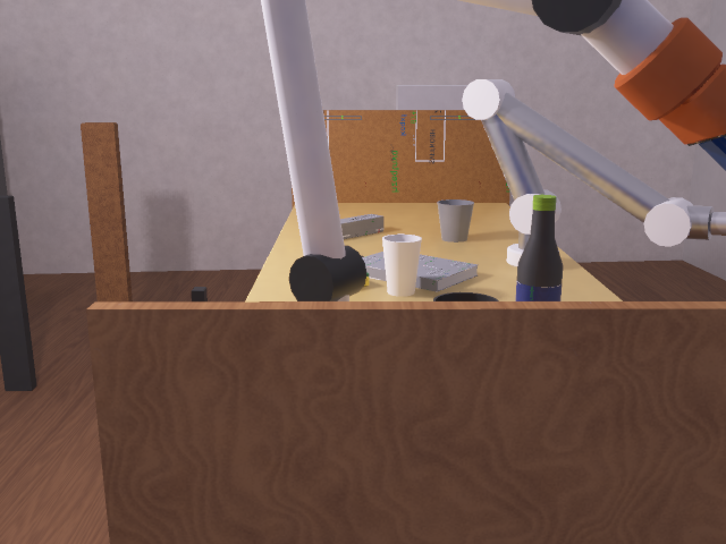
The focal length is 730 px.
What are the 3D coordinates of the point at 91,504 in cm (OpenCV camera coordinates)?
(-80.3, 68.9, 215.6)

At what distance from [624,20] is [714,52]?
74mm

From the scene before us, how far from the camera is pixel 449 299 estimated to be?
94.6 centimetres

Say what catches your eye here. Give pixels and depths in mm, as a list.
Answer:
- cup (455, 219): 1737 mm

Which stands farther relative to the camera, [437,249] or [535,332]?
[437,249]

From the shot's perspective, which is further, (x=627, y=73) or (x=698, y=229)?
(x=698, y=229)

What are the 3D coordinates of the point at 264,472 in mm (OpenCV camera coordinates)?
(-81, 165, 603)

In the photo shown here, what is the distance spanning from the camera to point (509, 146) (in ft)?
4.90

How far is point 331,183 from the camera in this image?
34.99 inches

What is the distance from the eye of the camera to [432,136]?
2267 millimetres

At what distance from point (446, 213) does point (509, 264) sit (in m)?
0.26

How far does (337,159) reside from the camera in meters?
2.28

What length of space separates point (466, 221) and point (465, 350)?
3.927ft

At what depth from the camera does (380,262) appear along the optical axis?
1473 millimetres

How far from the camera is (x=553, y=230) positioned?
96.3 centimetres

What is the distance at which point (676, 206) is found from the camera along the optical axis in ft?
4.41

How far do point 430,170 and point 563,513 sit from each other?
1.76m

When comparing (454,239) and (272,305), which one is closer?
(272,305)
